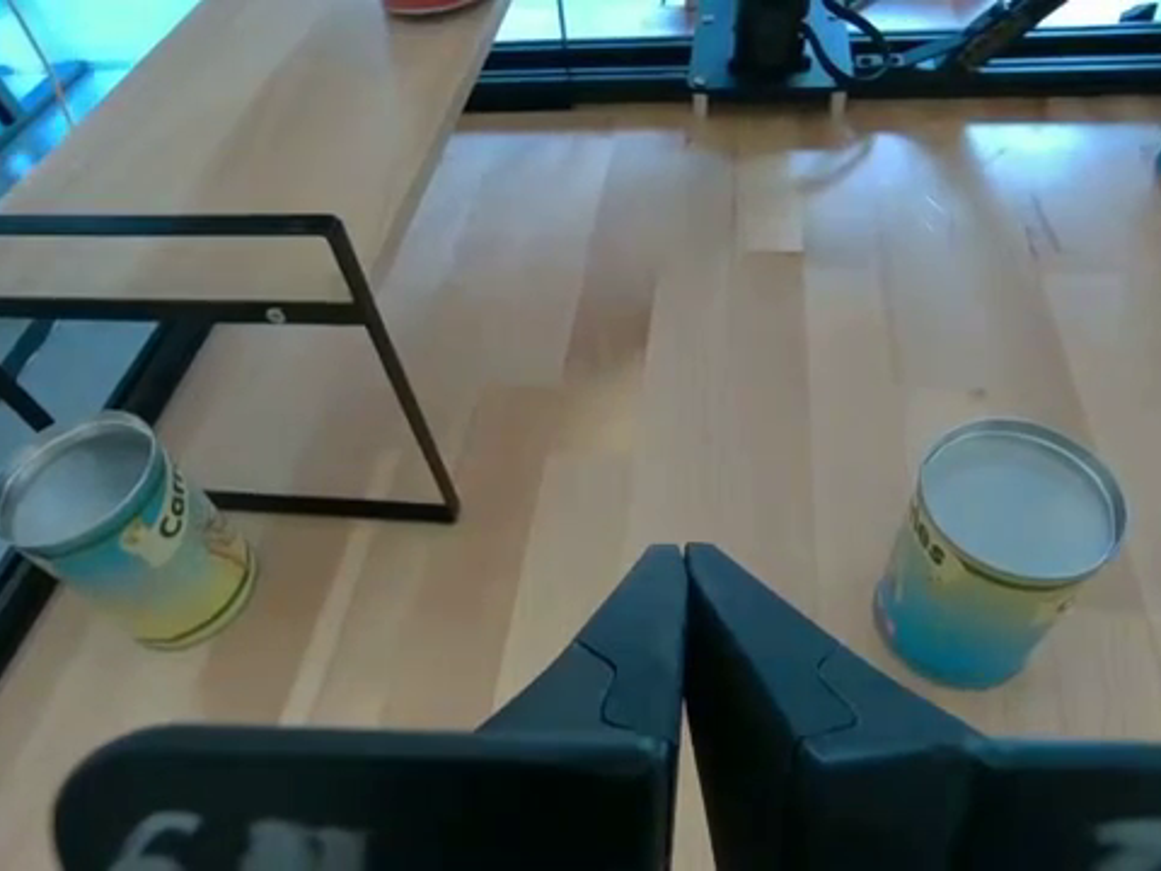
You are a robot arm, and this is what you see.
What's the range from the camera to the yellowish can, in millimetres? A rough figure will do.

~308 mm.

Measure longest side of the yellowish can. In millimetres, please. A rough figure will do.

~114 mm.

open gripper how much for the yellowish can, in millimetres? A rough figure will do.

~62 mm.

